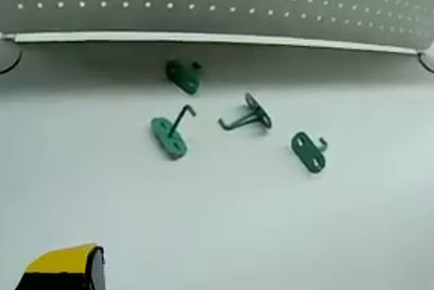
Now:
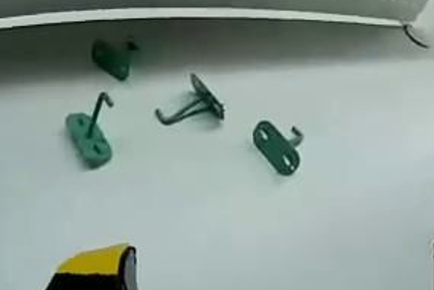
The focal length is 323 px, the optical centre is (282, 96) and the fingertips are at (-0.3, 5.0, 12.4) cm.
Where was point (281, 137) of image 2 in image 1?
[313, 145]
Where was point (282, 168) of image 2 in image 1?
[312, 168]
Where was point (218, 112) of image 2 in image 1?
[266, 123]
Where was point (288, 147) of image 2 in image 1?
[317, 152]
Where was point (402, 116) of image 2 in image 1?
[410, 134]
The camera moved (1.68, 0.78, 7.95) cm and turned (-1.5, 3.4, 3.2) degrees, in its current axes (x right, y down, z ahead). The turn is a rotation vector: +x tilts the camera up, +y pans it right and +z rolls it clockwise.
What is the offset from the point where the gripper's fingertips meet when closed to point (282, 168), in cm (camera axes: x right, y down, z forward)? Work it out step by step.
In image 1: (312, 168)
Lens distortion: too large to triangulate
Depth ~ 23.2 cm
Right of the camera = (x - centre x) * depth / focal length = (282 - 282) * 23.2 / 323 = 0.0 cm
Down from the camera = (y - centre y) * depth / focal length = (168 - 96) * 23.2 / 323 = 5.2 cm
From the fingertips = (right, down, depth) - fingertips = (0.0, 5.2, 23.2) - (-0.3, 5.0, 12.4) = (0.3, 0.2, 10.8) cm
Between the fingers? no
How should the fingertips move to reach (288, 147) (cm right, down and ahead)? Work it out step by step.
In image 1: (317, 152)
Lens distortion: too large to triangulate
Depth ~ 22.8 cm
Right of the camera = (x - centre x) * depth / focal length = (288 - 282) * 22.8 / 323 = 0.4 cm
Down from the camera = (y - centre y) * depth / focal length = (147 - 96) * 22.8 / 323 = 3.6 cm
From the fingertips = (right, down, depth) - fingertips = (0.4, 3.6, 22.8) - (-0.3, 5.0, 12.4) = (0.7, -1.4, 10.4) cm
Between the fingers? no
